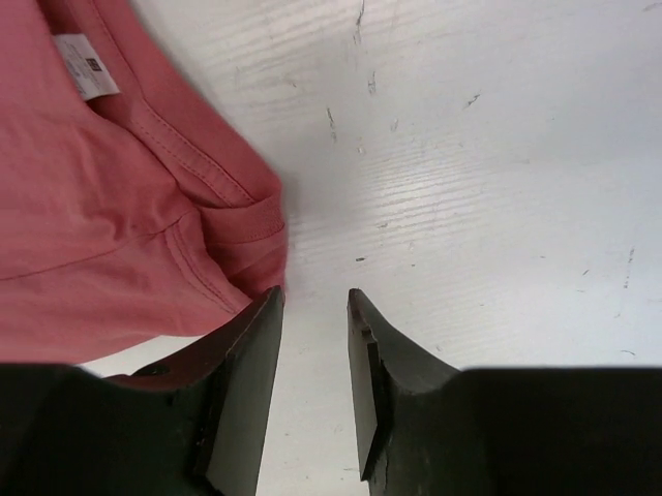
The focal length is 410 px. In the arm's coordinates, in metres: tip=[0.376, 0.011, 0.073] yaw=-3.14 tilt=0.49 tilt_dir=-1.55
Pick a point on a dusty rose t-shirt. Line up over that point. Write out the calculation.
Dusty rose t-shirt: at (143, 227)
Going straight down, the gripper lands at: (320, 240)
Offset right in the picture ≈ -0.083 m
Offset up in the picture ≈ 0.011 m
Picture right, in the arm's axes = (cos(yaw), sin(yaw)) = (cos(-3.14), sin(-3.14)) = (-1.000, -0.002)
Picture up, in the arm's axes = (-sin(yaw), cos(yaw)) = (0.002, -1.000)
Move = offset right · picture right + offset up · picture up = -0.083 · (-1.000, -0.002) + 0.011 · (0.002, -1.000) = (0.083, -0.011) m
Goal = tip + move = (0.376, 0.011) + (0.083, -0.011) = (0.459, 0.000) m
Length of the move = √(0.083² + (-0.011)²) = 0.084 m
Lined up before moving (within 0.02 m)? 0.084 ≥ 0.02, so no
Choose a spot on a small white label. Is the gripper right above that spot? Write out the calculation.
Small white label: at (93, 80)
Going straight down, the gripper lands at: (320, 240)
Offset right in the picture ≈ -0.096 m
Offset up in the picture ≈ 0.075 m
Picture right, in the arm's axes = (cos(yaw), sin(yaw)) = (cos(-3.14), sin(-3.14)) = (-1.000, -0.002)
Picture up, in the arm's axes = (-sin(yaw), cos(yaw)) = (0.002, -1.000)
Move = offset right · picture right + offset up · picture up = -0.096 · (-1.000, -0.002) + 0.075 · (0.002, -1.000) = (0.096, -0.075) m
Goal = tip + move = (0.376, 0.011) + (0.096, -0.075) = (0.472, -0.064) m
Length of the move = √(0.096² + (-0.075)²) = 0.122 m
Lined up (within 0.02 m)? 0.122 ≥ 0.02, so no
